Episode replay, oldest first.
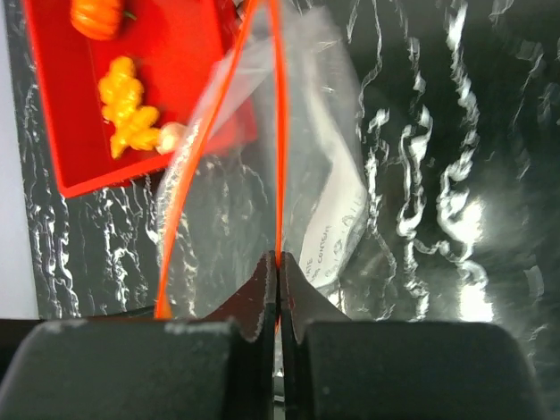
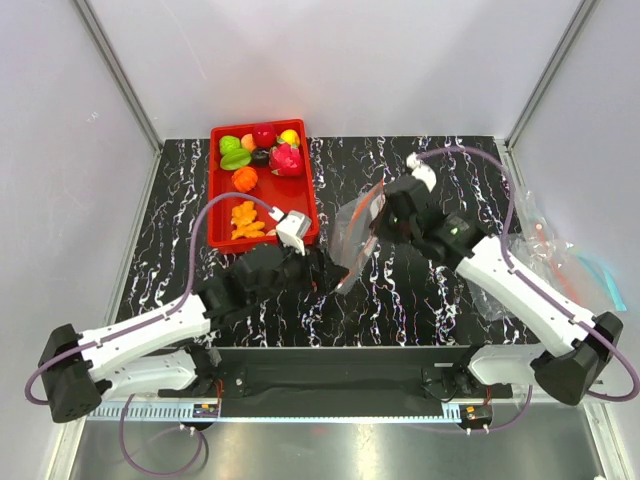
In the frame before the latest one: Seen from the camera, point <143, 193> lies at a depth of 502 millimetres.
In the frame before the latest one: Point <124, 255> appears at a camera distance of 529 millimetres.
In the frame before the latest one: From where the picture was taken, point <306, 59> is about 376 millimetres away.
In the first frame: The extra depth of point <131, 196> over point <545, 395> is 211 millimetres.
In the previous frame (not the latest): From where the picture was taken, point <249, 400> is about 56 millimetres away.
